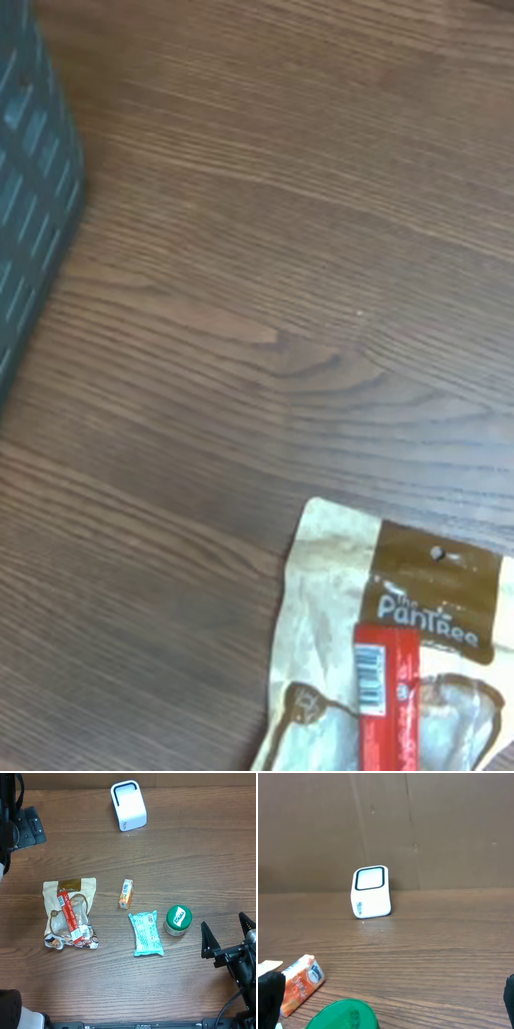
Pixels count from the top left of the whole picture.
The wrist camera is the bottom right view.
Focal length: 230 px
Tell me how far into the scene the scanner at column 371, row 891 sits, measured from the camera. Answer in meters. Format: JSON Answer: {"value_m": 0.527}
Can the hand, opened 0.05 m, get around the scanner at column 371, row 891? Format: JSON Answer: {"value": false}
